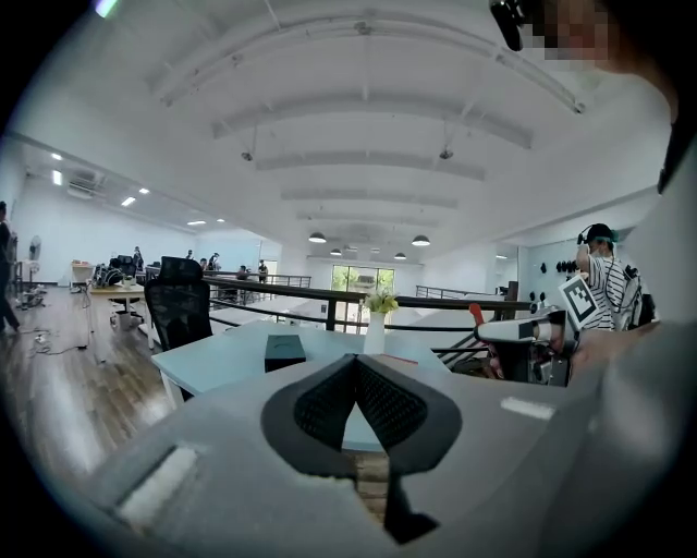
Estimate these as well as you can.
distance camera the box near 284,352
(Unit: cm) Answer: About 58.1 centimeters
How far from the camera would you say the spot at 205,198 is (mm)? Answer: About 2361 millimeters
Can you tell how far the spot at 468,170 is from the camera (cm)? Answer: About 287.9 centimeters
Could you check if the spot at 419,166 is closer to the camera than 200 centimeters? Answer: No
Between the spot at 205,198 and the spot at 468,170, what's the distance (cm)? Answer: About 555.0 centimeters
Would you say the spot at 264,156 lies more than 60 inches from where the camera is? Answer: Yes
